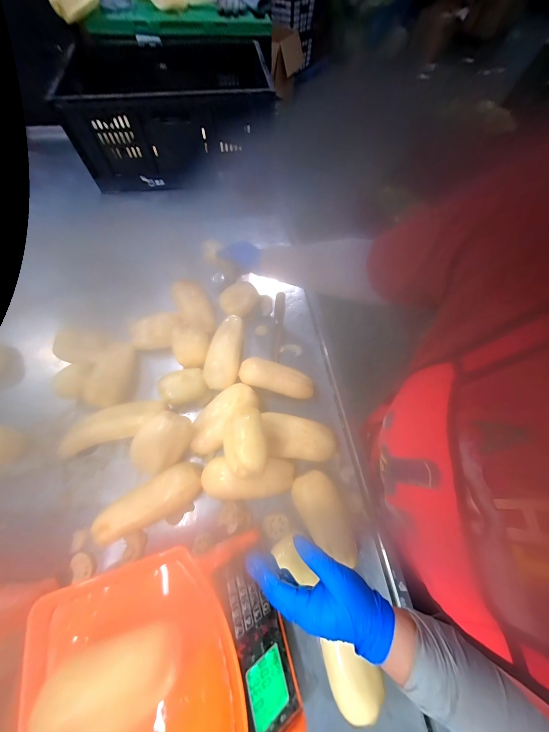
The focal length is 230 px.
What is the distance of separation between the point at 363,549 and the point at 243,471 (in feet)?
0.887

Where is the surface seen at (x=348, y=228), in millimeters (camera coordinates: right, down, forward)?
(337, -622, 1060)

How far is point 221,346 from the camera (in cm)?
50.7

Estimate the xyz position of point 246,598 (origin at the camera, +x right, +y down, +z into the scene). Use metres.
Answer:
(-0.042, 0.344, 0.345)

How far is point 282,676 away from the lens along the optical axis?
32.3 cm

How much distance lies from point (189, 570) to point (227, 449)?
0.559ft

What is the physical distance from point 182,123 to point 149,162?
148 mm

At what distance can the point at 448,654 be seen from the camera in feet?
0.751

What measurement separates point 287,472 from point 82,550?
0.374 meters

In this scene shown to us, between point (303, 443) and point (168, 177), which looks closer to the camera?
point (303, 443)

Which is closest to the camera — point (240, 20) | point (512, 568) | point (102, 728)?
point (512, 568)

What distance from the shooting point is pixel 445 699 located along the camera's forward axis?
210 mm

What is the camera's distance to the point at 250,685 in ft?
0.988

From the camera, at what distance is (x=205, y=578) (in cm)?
33.7

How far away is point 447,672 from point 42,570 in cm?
57.3

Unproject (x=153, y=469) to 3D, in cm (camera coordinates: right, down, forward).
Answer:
(-21.8, 18.6, 42.1)

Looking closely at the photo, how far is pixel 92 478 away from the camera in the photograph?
0.466m

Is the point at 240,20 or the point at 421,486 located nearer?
the point at 421,486

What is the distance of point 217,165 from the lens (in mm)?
731

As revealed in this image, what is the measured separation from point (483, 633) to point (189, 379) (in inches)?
19.08

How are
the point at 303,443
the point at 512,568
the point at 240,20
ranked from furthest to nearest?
the point at 240,20
the point at 303,443
the point at 512,568

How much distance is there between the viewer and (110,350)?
0.531 metres

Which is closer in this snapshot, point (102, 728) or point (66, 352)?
point (102, 728)
